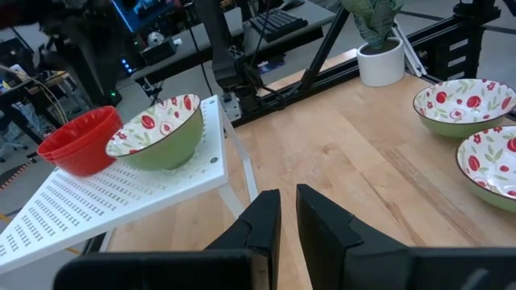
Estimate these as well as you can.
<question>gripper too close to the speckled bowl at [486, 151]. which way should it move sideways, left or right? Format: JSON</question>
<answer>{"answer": "left"}</answer>
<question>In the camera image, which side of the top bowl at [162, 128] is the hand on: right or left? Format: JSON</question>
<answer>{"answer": "right"}</answer>
